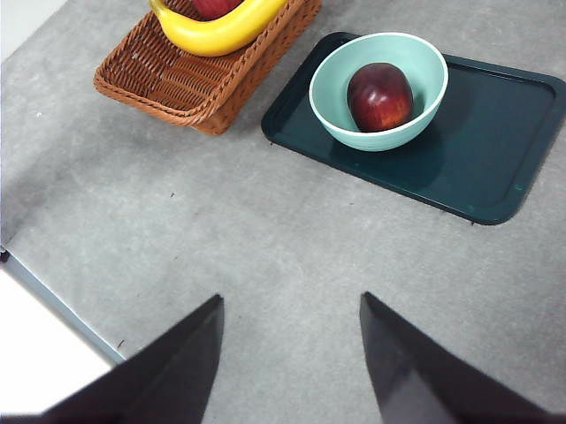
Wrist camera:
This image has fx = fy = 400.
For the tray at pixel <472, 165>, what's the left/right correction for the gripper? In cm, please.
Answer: right 16.0
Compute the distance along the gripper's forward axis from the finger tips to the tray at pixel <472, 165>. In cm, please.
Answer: 23.7
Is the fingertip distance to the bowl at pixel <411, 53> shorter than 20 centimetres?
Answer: No
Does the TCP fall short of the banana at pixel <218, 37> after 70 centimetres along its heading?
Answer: No
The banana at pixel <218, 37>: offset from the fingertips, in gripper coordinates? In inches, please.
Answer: left 3.3; up 3.6; forward 16.1
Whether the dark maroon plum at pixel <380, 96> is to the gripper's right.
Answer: Yes
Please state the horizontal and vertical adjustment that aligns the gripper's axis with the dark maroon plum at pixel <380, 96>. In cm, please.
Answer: right 7.8; up 3.9
